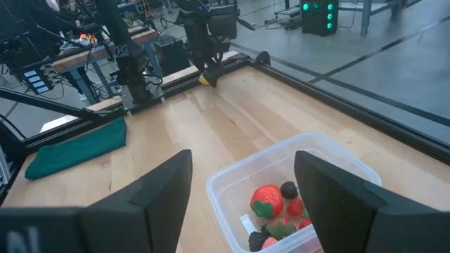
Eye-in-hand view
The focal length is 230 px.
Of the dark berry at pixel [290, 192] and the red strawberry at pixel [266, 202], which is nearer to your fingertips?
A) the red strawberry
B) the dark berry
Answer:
A
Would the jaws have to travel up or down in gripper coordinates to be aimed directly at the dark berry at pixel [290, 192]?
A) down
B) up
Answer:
A
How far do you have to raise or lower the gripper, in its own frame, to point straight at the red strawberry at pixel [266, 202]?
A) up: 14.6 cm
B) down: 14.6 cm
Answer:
B
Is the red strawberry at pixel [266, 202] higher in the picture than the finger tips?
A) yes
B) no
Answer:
B
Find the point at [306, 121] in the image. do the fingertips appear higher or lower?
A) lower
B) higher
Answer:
A
